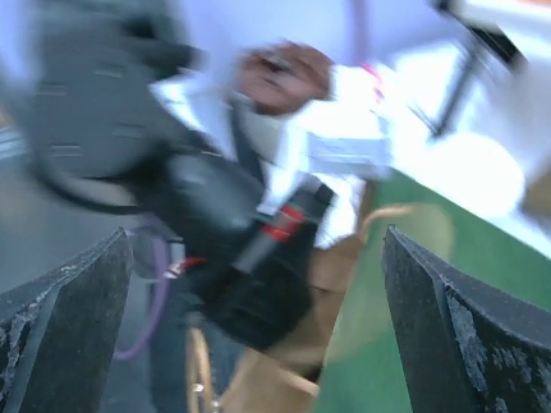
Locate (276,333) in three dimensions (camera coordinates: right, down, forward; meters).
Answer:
(0.001, 0.077, 0.309)

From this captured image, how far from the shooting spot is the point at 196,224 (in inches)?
10.89

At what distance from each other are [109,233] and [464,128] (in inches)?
18.11

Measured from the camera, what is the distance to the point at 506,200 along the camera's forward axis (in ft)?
1.42

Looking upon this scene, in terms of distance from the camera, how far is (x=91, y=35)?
0.684 ft

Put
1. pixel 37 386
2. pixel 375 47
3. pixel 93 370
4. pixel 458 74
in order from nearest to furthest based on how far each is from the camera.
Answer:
pixel 37 386
pixel 93 370
pixel 458 74
pixel 375 47

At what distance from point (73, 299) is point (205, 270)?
0.572 feet

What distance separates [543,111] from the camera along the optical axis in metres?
0.60

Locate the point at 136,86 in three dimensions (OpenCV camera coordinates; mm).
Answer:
(-59, -51, 209)

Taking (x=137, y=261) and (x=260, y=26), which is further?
(x=260, y=26)

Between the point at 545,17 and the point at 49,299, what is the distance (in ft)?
1.40

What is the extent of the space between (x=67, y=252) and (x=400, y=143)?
0.44 m

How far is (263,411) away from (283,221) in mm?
138

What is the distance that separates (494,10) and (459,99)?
18.3cm

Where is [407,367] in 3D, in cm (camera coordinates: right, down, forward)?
(3.3, 4.0, 12.6)

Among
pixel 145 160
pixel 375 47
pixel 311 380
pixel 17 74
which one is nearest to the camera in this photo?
pixel 145 160

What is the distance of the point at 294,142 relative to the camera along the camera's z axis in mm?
251

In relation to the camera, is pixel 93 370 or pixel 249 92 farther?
pixel 249 92

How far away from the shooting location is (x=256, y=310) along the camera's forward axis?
0.30m

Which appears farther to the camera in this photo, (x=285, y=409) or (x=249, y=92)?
(x=249, y=92)

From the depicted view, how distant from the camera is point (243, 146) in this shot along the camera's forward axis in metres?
0.68

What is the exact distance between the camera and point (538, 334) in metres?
0.07

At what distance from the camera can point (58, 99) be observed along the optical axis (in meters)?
0.20
